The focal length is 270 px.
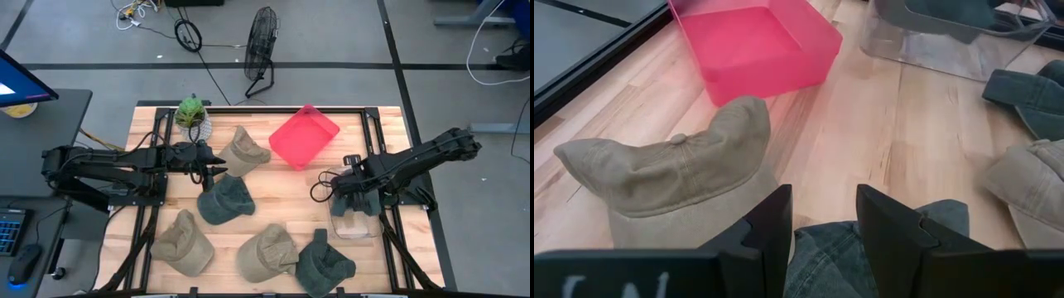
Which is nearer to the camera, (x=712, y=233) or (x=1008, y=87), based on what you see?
(x=712, y=233)

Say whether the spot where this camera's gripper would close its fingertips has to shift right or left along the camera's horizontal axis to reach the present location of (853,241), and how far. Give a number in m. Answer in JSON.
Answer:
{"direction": "right", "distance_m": 0.037}

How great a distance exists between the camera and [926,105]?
1.289ft

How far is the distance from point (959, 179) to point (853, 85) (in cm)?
19.3

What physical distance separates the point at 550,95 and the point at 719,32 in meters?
0.25

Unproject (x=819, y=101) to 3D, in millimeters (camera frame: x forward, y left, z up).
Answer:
(371, -26, 68)

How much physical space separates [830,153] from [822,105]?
0.272 feet

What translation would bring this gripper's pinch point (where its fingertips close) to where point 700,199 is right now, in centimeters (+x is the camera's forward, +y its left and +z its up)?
(9.6, 8.7, -1.8)

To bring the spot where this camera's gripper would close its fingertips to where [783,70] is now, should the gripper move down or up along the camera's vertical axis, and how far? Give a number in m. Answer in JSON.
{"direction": "up", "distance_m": 0.120}

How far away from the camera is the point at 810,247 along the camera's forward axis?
0.23 meters

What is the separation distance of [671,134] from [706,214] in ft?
0.49

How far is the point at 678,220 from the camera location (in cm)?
19.8

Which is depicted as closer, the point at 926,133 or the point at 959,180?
the point at 959,180

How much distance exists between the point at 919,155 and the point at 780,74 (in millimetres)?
201

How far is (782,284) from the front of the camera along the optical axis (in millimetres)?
83

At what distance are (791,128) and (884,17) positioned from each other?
21.1cm

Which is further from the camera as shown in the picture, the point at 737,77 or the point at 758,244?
the point at 737,77

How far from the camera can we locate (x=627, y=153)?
0.21 m

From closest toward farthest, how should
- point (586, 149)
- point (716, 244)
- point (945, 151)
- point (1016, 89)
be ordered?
point (716, 244)
point (586, 149)
point (945, 151)
point (1016, 89)

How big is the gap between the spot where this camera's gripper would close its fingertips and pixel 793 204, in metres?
0.17

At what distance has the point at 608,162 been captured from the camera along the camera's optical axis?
0.673 feet

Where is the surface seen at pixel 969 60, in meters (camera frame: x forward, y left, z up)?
(0.427, -0.270, 0.147)

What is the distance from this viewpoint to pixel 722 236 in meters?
0.07

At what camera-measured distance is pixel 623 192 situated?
0.20 metres

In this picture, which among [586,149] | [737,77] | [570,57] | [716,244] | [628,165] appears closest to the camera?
[716,244]

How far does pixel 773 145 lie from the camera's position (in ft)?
1.04

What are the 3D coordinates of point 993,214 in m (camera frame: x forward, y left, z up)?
(0.294, -0.213, -0.070)
